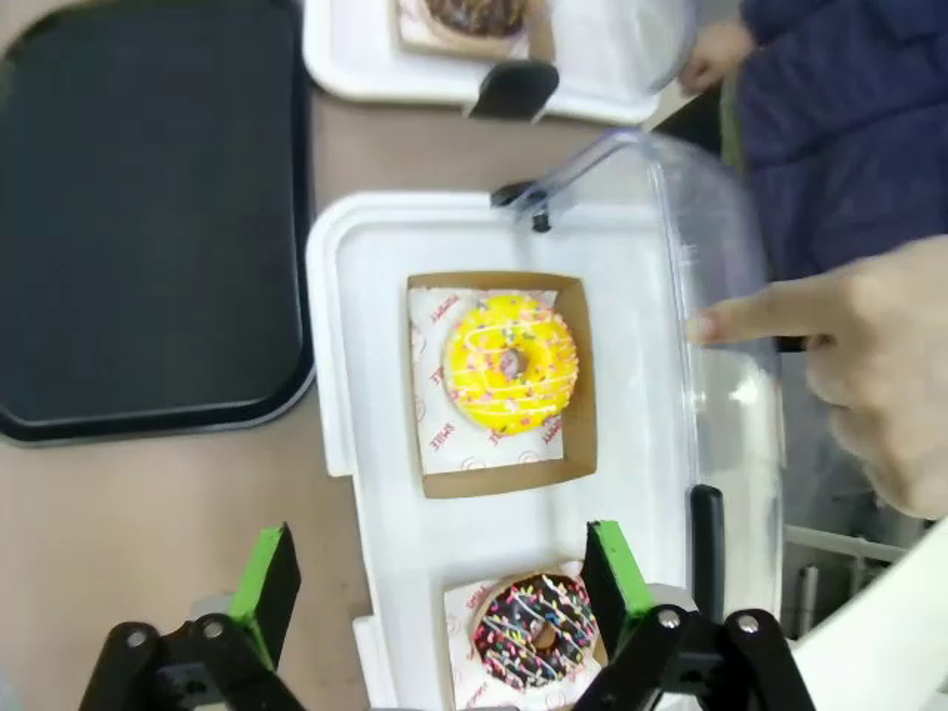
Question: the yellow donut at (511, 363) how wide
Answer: 9.1 centimetres.

